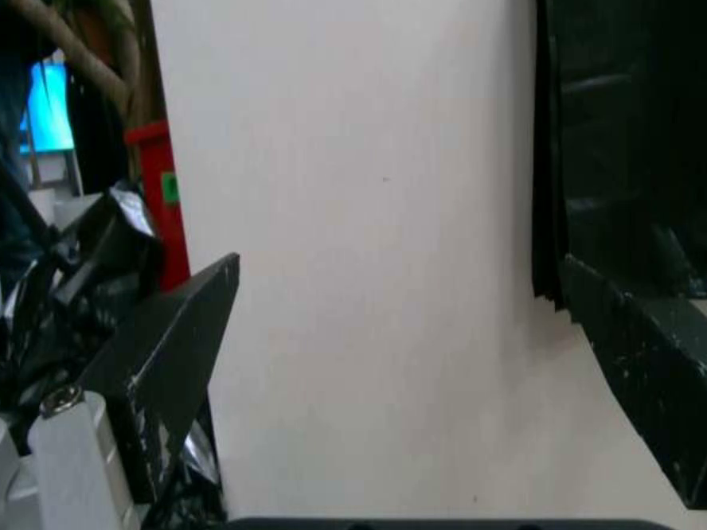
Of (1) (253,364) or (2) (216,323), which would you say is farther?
(1) (253,364)

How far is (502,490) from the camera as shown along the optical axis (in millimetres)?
487

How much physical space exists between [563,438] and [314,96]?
42.3 centimetres

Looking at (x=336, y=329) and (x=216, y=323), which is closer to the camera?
(x=216, y=323)

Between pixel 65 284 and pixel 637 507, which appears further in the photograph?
pixel 65 284

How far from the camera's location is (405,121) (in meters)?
0.431

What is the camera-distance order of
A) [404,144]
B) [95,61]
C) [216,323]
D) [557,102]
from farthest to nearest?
[95,61] → [404,144] → [557,102] → [216,323]

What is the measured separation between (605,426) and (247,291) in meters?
0.452

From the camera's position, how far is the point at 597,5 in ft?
1.073

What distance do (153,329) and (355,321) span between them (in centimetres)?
40.4

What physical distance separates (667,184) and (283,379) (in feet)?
1.480

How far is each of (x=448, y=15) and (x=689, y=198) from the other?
26.1 cm

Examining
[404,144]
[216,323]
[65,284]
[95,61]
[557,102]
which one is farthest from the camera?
[95,61]

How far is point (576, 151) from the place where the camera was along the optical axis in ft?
1.145

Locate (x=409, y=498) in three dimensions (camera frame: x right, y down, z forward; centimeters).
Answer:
(7.4, 23.2, 51.6)

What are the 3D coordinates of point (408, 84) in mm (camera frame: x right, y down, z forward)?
(60, -148, 423)

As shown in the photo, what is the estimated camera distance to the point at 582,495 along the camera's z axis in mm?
468

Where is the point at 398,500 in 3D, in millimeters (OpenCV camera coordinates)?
(60, 235, 519)

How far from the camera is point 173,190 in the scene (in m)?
0.668

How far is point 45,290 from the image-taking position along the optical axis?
0.649 meters

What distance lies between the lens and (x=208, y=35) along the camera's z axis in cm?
46.7

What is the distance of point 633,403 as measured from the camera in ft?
0.292

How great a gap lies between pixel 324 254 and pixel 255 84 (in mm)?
172
